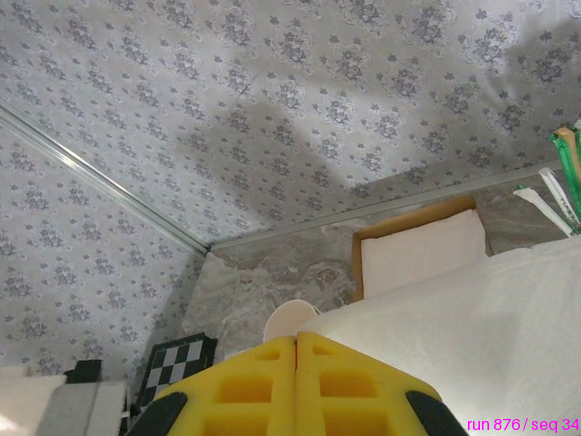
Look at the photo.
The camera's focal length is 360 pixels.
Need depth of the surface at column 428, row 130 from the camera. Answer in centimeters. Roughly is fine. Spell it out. Fifty-nine centimetres.
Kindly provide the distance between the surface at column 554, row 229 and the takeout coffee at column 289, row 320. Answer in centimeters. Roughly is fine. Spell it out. Forty centimetres.
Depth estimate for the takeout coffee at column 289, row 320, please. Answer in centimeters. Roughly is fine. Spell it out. Forty-nine centimetres.
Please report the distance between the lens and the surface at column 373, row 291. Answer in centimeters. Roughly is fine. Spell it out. Sixty centimetres.
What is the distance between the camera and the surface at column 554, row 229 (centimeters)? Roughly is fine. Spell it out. Fifty-one centimetres.
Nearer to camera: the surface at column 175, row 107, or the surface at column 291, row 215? The surface at column 175, row 107.
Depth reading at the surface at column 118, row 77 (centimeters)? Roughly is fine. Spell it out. Sixty-two centimetres.
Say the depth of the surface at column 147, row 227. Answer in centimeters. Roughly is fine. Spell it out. Ninety-six centimetres.
